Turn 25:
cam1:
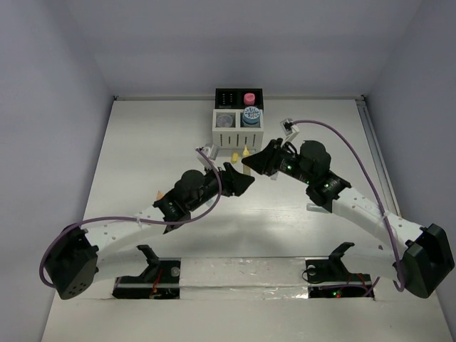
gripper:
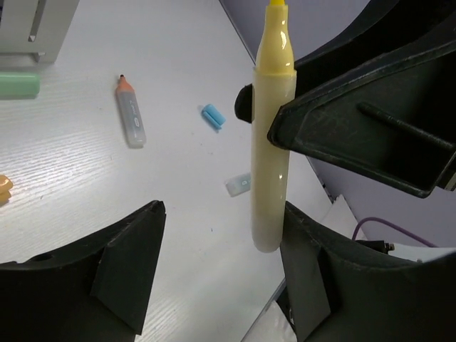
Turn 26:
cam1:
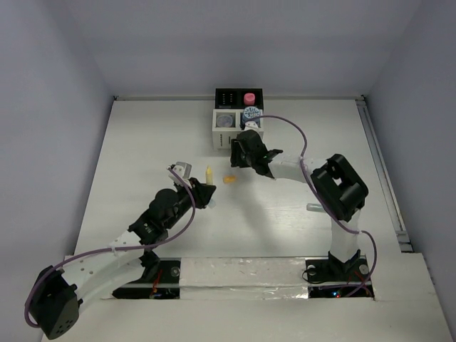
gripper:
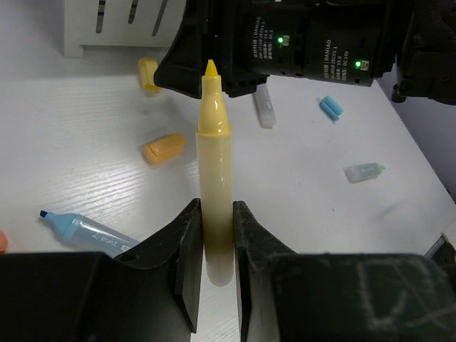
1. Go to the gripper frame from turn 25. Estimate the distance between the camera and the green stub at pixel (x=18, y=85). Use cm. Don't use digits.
twenty-seven centimetres
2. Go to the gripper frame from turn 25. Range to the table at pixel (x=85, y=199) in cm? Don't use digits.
thirty centimetres
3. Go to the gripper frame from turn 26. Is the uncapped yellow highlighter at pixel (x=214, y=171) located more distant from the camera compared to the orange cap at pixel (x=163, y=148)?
no
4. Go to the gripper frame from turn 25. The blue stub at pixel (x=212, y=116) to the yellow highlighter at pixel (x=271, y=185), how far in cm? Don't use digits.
thirty-seven centimetres
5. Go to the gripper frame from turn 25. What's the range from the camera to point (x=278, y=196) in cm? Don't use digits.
twelve centimetres
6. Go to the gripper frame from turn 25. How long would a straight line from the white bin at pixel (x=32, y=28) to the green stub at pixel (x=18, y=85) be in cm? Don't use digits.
six centimetres
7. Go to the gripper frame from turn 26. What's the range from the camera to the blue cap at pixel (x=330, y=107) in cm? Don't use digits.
forty-nine centimetres
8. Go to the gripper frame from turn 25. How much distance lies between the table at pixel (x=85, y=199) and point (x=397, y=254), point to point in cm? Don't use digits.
forty-one centimetres
